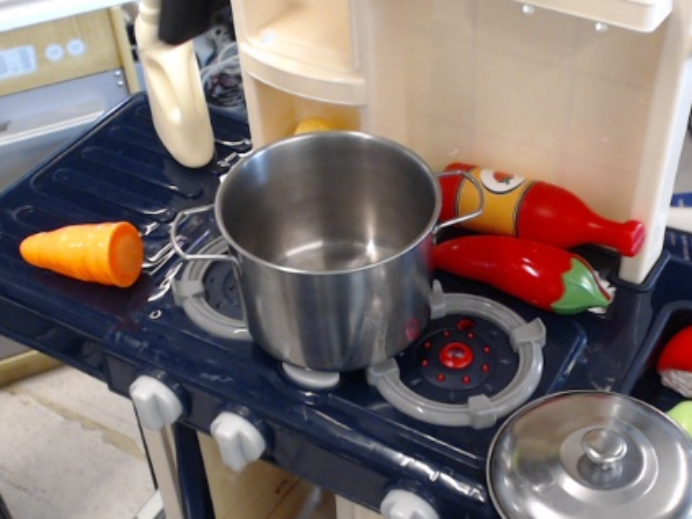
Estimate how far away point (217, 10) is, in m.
0.382
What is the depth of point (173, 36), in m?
0.370
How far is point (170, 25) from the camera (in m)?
0.368
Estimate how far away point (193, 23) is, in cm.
37.9
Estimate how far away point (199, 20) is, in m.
0.382
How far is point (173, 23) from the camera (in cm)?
36.6
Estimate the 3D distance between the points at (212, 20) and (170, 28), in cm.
2.2
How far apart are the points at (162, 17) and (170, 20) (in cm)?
0.4
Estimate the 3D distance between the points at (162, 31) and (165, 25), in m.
0.004
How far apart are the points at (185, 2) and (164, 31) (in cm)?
1.8
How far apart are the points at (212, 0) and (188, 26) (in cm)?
1.9
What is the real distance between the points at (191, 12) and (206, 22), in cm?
2.4
